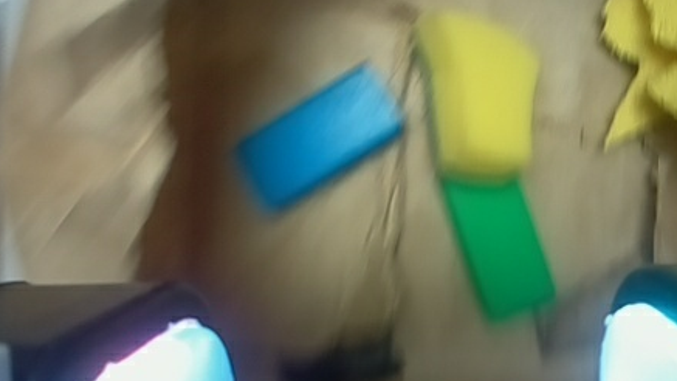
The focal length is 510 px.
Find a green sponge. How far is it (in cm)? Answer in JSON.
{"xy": [490, 214], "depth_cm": 19.0}
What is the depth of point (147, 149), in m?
0.110
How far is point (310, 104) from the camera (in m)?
0.190
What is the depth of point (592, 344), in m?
0.199
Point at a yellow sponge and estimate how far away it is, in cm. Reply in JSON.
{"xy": [484, 68], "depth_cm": 17.3}
